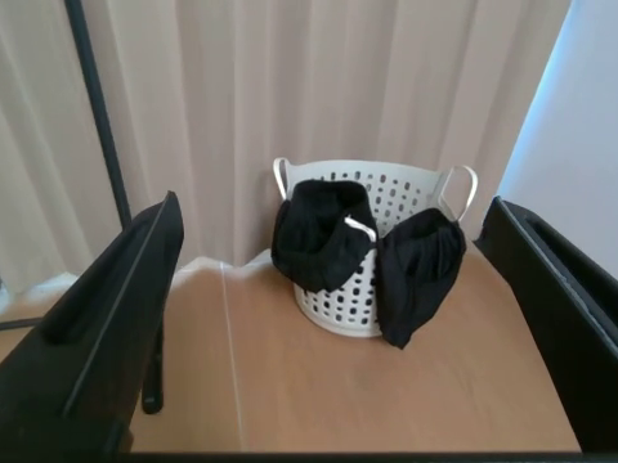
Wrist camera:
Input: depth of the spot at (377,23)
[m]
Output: approximately 0.912 m
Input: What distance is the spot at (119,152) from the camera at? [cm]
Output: approximately 95.7 cm
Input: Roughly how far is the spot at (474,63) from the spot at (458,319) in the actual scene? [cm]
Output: approximately 66.3 cm
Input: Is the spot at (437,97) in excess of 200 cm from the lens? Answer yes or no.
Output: no
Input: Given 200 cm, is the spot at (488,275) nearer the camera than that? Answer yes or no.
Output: yes
